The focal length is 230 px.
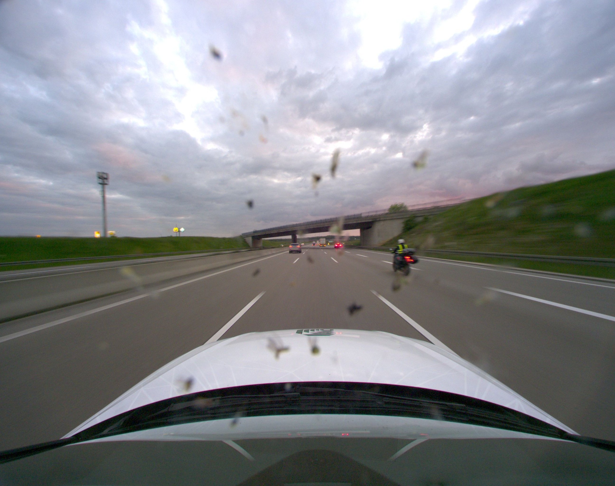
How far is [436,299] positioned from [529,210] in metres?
21.0

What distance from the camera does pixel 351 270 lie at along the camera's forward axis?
12371 mm

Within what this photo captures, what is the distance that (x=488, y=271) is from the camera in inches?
433

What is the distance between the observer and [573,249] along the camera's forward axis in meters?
13.0

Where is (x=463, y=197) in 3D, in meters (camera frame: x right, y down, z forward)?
(25.20, -7.26, 38.19)

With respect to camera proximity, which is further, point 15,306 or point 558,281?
point 558,281

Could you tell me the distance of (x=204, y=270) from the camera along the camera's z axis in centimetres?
1333

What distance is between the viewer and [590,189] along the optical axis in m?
16.6

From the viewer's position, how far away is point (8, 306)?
16.2 ft

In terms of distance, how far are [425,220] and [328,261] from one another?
2863 cm

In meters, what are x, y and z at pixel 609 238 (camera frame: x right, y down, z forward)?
(15.61, -0.16, 12.06)

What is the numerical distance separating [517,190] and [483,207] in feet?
11.2

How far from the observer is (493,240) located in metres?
19.3

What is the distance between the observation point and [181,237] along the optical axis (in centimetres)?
6182

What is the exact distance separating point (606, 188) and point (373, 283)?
794 inches

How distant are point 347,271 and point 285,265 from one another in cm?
503

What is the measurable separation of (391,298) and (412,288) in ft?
5.74

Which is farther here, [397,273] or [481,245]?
[481,245]

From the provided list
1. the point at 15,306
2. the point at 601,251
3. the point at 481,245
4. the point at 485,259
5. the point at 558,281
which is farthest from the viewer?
the point at 481,245

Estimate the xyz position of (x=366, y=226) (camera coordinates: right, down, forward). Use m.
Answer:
(14.11, -3.92, 58.89)

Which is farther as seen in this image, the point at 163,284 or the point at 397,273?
the point at 397,273

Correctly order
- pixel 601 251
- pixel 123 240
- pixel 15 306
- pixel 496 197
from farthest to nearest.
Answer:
pixel 123 240
pixel 496 197
pixel 601 251
pixel 15 306

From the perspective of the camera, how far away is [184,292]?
23.4ft
